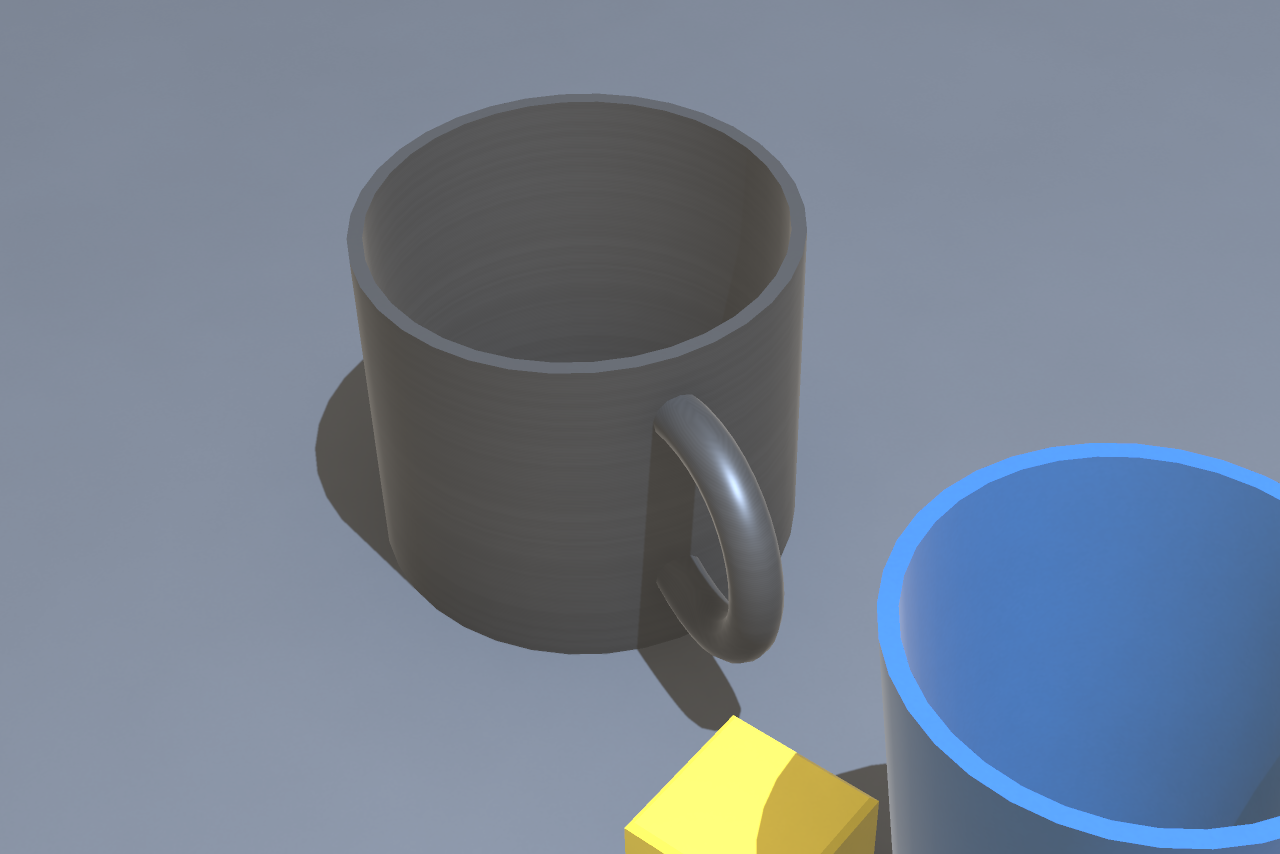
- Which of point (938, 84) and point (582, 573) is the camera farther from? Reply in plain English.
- Point (938, 84), it's more distant.
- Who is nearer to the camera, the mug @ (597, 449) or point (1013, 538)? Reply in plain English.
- Point (1013, 538) is nearer the lens.
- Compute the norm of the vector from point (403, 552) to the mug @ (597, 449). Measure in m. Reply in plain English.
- Estimated: 0.069 meters.
